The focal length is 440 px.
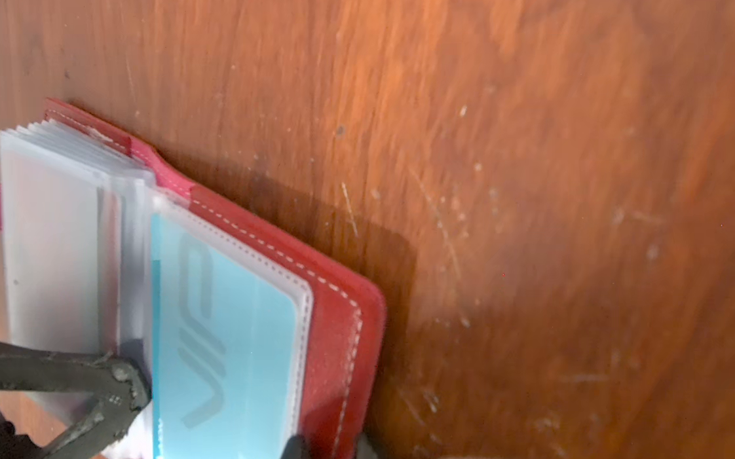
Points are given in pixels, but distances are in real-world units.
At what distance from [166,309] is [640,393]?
0.342ft

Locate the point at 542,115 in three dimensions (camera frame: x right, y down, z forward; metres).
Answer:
(0.026, -0.016, 0.069)

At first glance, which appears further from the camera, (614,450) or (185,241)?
(185,241)

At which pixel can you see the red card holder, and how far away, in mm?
(342, 314), 84 mm

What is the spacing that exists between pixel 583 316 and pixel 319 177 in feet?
0.178

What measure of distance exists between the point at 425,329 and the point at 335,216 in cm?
2.8

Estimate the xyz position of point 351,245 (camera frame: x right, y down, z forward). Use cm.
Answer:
(-0.4, 0.3, 9.3)

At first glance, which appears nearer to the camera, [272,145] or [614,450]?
[614,450]

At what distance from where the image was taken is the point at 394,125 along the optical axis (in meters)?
0.083

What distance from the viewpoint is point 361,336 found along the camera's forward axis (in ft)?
0.275

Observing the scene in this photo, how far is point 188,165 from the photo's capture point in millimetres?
119

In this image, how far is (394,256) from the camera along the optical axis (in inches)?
3.46

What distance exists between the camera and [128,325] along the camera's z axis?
127 millimetres

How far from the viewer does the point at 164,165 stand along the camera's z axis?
0.379 ft

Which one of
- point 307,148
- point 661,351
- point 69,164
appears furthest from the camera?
point 69,164

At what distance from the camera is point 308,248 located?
93 millimetres

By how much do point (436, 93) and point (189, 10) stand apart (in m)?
0.073

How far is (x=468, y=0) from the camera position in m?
0.072
